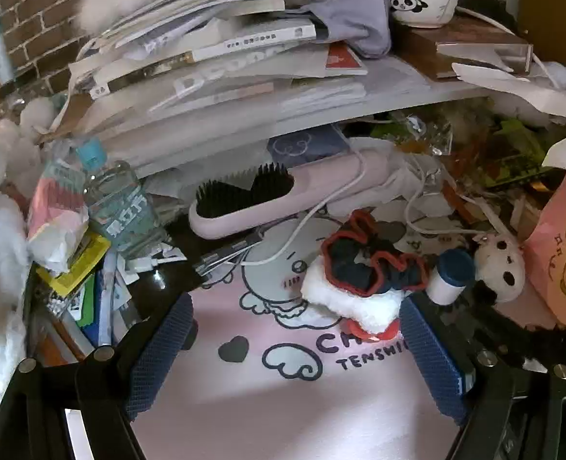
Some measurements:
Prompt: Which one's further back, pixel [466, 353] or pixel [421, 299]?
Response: pixel [421, 299]

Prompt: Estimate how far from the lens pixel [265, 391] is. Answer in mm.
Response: approximately 174 mm

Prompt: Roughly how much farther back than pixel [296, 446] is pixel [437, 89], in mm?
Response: approximately 104 mm

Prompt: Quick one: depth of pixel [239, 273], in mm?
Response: approximately 237 mm

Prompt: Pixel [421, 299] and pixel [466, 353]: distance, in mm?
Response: approximately 34 mm

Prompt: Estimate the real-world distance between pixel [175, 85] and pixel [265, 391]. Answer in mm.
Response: approximately 258 mm

